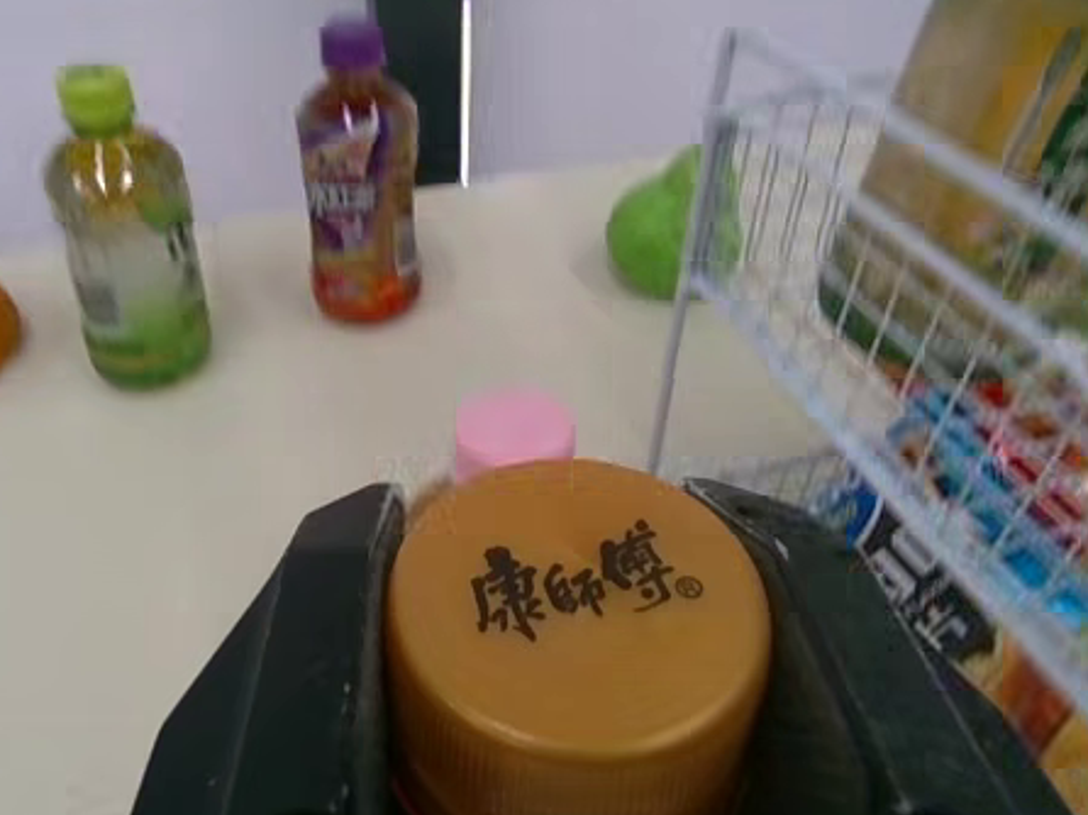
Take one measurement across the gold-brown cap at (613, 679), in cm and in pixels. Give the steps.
Actual span ≈ 2.7 cm
Opposite edges: (391, 679), (767, 679)
Span in pixels = 767 − 391 = 376 px
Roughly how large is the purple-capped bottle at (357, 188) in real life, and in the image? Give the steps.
Actual span ≈ 15.8 cm
Opposite edges: (355, 15), (360, 323)
Span in pixels = √((360 − 355)² + (323 − 15)²) = 308 px
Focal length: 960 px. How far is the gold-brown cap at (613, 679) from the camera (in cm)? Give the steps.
Depth = focal length × actual span / span in pixels = 960 × 2.7 / 376 = 6.9 cm
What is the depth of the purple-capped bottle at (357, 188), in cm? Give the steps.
Depth = focal length × actual span / span in pixels = 960 × 15.8 / 308 = 49.2 cm
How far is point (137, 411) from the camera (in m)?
0.484
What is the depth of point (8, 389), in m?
0.496
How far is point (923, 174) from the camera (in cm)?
22.1
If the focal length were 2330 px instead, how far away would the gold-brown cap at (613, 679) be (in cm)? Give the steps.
Depth = focal length × actual span / span in pixels = 2330 × 2.7 / 376 = 16.7 cm
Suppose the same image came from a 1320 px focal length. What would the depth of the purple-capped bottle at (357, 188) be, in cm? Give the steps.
Depth = focal length × actual span / span in pixels = 1320 × 15.8 / 308 = 67.7 cm
